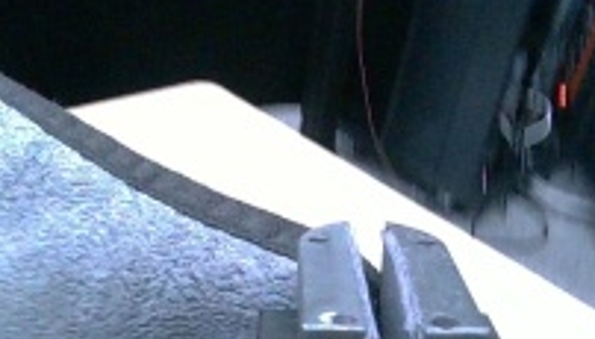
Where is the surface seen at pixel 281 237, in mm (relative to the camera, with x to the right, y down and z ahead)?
(-3, 11, 102)

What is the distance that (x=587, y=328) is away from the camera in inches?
20.15

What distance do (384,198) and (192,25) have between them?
987 mm

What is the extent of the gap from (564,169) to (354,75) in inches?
35.88

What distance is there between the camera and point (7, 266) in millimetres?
123

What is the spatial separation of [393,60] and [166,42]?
2.066 feet

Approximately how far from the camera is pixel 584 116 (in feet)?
6.911

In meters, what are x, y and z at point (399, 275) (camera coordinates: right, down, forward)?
(0.014, 0.015, 0.088)

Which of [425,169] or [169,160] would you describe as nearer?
[169,160]

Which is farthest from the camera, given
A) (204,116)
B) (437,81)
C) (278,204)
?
(437,81)

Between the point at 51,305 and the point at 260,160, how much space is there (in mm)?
569

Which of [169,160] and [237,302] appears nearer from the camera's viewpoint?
[237,302]

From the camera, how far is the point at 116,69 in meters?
1.409

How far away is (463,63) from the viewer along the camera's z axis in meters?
1.682

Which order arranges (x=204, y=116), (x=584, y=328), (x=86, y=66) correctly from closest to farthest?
1. (x=584, y=328)
2. (x=204, y=116)
3. (x=86, y=66)

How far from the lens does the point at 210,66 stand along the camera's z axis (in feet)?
5.238

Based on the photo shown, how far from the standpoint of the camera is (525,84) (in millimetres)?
1864

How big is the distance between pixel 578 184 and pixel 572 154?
4.00 inches

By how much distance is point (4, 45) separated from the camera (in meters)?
1.220

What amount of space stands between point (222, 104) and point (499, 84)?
3.476 ft

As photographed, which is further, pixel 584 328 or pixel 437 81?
pixel 437 81

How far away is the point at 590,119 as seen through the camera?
208.5 cm

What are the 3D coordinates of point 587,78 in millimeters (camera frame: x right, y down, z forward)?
(925, -288, 2060)
